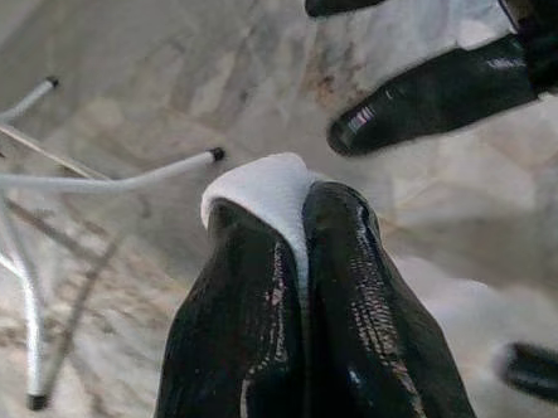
**From where this photo was taken, how far away is point (90, 212)? No need to be exact.**
approx. 1059 mm

**Give me the depth of point (197, 126). No need to be exact.**
approx. 1098 mm

**How far is point (256, 20) from me, looking through this camera? No need to be exact.**
approx. 1200 mm

**Please report the distance between the lens and point (135, 222). No need to be exact.**
approx. 1026 mm

